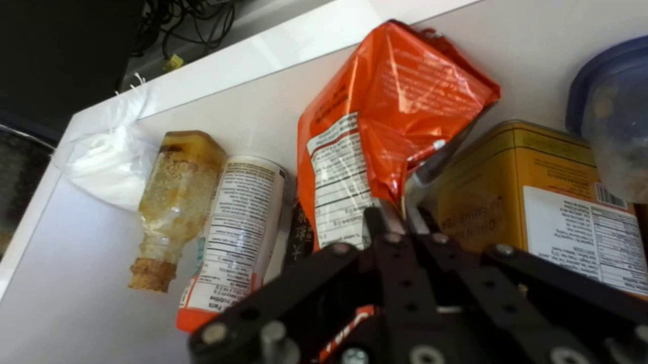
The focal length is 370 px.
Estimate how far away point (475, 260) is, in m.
0.119
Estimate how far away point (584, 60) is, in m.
0.165
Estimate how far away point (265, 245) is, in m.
0.283
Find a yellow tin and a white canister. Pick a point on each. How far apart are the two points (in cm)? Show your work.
Yellow tin: pixel (552, 171), depth: about 20.1 cm
White canister: pixel (236, 227), depth: about 27.7 cm
Difference in the image plane: about 19.4 cm
Depth difference = 27.7 - 20.1 = 7.6 cm
Straight-line distance = sqrt(difference in the image plane^2 + depth difference^2) = sqrt(19.4^2 + 7.6^2) = 20.8 cm
